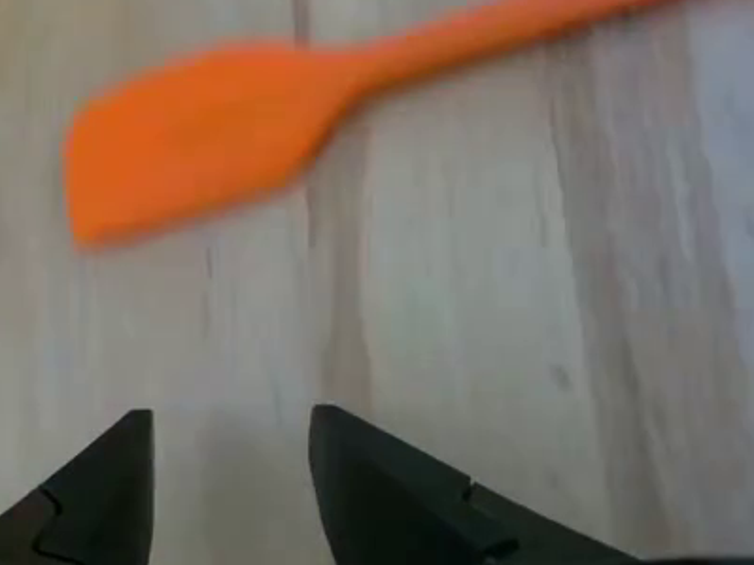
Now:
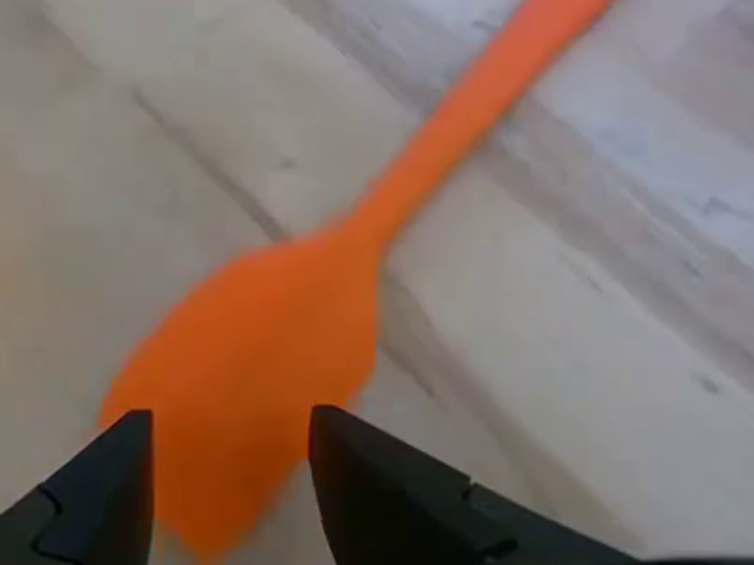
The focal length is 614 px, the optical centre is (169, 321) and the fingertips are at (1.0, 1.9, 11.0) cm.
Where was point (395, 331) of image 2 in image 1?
[325, 169]
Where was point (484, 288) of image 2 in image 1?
[435, 173]
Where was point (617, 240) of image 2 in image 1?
[607, 204]
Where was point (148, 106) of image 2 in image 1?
out of view
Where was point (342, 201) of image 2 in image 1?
[381, 33]
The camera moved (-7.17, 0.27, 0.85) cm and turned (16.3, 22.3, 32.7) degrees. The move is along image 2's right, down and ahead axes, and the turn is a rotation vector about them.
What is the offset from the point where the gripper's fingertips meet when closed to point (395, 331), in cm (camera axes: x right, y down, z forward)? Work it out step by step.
Same point in image 1: (325, 169)
Lens distortion: small
Corrected for the turn = (325, 169) rotated by (-16.3, -22.3, -32.7) degrees = (38, 349)
Parallax in x = 38 − 395 = -357 px
Pixels from centre = 38 − 169 = -131 px
Depth = (focal length × move right − pixels from centre × move ahead) ÷ parallax = (614 × (-7.17) − (-131) × 0.85) ÷ (-357) = (-4402.38 − (-111.35)) ÷ (-357) = -4291.03 ÷ (-357) = 12.0 cm
Right of the camera = (x − centre x) × depth ÷ focal length = (395 − 169) × 12.0 ÷ 614 = 4.4 cm
Down from the camera = (y − centre y) × depth ÷ focal length = (331 − 321) × 12.0 ÷ 614 = 0.2 cm
Offset = (right, down, depth) − fingertips = (4.4, 0.2, 12.0) − (1.0, 1.9, 11.0) = (3.4, -1.7, 1.0) cm
Would closing now pinch that exact spot? no
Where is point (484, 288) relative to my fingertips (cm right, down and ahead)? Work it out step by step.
Same point in image 1: (435, 173)
Lens distortion: small
Corrected for the turn = (435, 173) rotated by (-16.3, -22.3, -32.7) degrees = (125, 304)
Parallax in x = 125 − 484 = -359 px
Pixels from centre = 125 − 169 = -44 px
Depth = (focal length × move right − pixels from centre × move ahead) ÷ parallax = (614 × (-7.17) − (-44) × 0.85) ÷ (-359) = (-4402.38 − (-37.4)) ÷ (-359) = -4364.98 ÷ (-359) = 12.2 cm
Right of the camera = (x − centre x) × depth ÷ focal length = (484 − 169) × 12.2 ÷ 614 = 6.3 cm
Down from the camera = (y − centre y) × depth ÷ focal length = (288 − 321) × 12.2 ÷ 614 = -0.7 cm
Offset = (right, down, depth) − fingertips = (6.3, -0.7, 12.2) − (1.0, 1.9, 11.0) = (5.3, -2.6, 1.2) cm
Would closing now pinch that exact spot? no
